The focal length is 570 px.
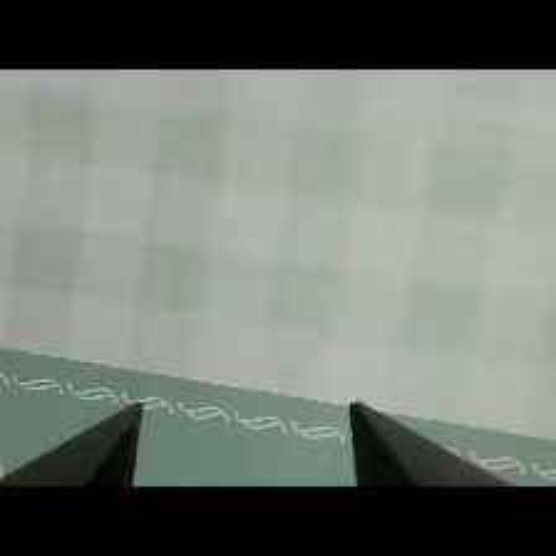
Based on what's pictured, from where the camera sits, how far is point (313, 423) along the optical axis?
0.344 meters

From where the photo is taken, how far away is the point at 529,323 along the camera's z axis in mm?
325

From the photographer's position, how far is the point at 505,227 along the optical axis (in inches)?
12.54

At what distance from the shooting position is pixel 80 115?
13.11 inches

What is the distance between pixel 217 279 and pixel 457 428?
0.549ft

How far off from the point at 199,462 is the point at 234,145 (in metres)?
0.193

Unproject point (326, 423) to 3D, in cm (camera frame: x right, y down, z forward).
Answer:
(5.1, 6.9, 34.3)

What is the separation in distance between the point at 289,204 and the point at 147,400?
0.147 m

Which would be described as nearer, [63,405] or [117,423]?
[117,423]

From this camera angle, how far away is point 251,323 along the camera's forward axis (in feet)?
1.112

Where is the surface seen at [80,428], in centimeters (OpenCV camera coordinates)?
(-10.0, 7.4, 35.4)

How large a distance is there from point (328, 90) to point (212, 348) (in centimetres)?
16.3

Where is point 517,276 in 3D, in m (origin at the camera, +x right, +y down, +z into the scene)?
(0.156, -0.018, 0.322)

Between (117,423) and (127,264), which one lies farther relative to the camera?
(127,264)

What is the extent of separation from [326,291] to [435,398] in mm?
90

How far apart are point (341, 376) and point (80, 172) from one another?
19.6cm

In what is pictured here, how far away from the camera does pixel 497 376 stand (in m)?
0.330

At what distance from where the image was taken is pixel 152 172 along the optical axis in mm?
333

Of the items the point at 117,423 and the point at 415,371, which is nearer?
the point at 117,423

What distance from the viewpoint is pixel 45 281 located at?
0.347 meters

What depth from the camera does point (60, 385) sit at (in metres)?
0.354
